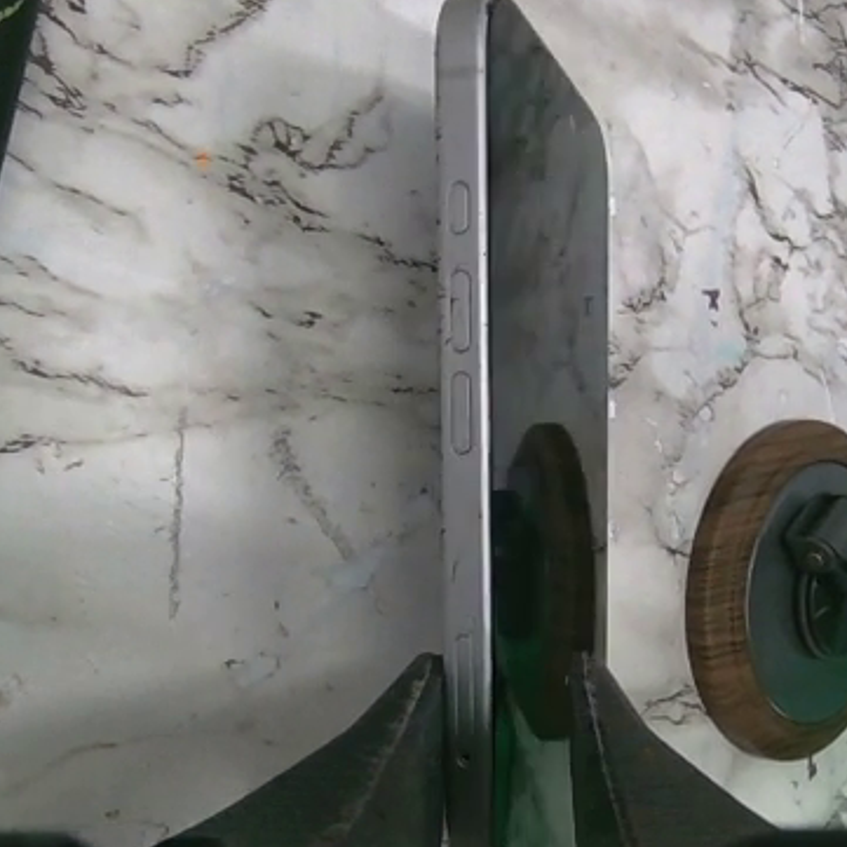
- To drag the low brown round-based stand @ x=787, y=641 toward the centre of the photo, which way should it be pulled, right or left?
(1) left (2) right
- (1) left
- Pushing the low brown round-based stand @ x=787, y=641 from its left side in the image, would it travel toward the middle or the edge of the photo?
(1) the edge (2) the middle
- (1) the edge
